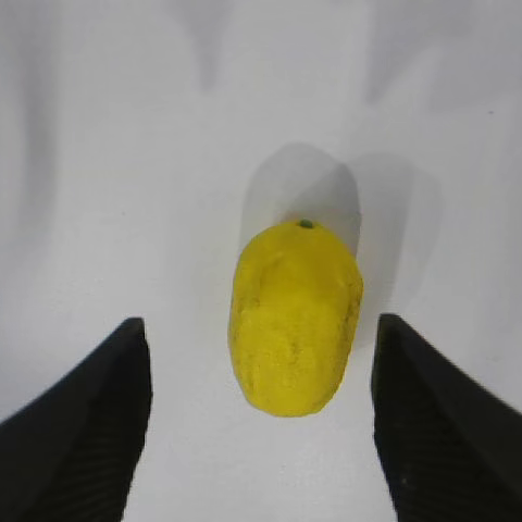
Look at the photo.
<question>hmm, the yellow lemon... left of my hand or right? Tell me briefly.</question>
<answer>The answer is right.</answer>
<question>The yellow lemon: how far in front of the fingers, along the direction the hand points? Tell me briefly.</question>
<answer>That'd be 4.3cm.</answer>
